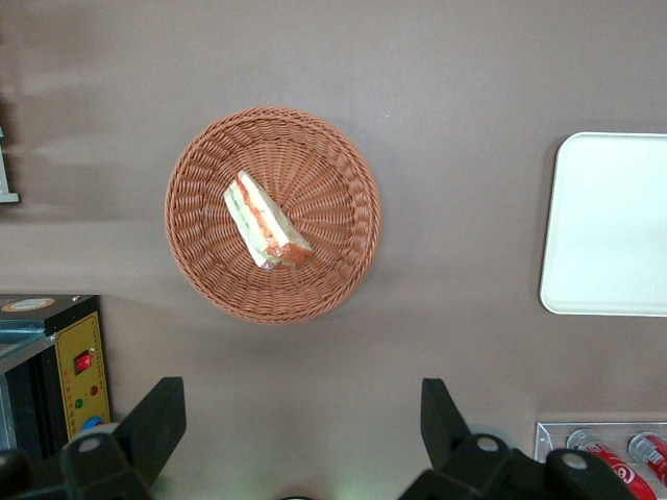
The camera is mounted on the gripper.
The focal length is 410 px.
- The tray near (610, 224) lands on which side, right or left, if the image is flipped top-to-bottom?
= right
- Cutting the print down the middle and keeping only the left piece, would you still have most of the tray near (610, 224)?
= no
